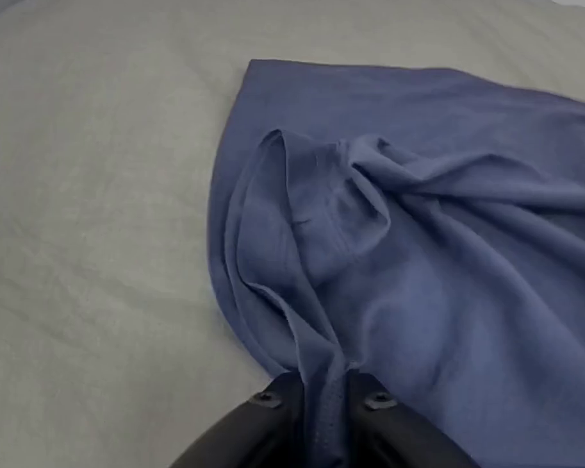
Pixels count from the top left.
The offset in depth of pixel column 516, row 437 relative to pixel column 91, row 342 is -1.1in.
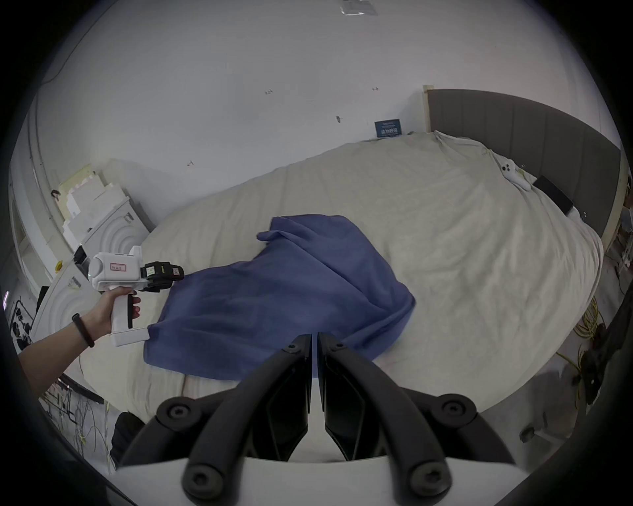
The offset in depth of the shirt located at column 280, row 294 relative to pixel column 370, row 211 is -5.1in.
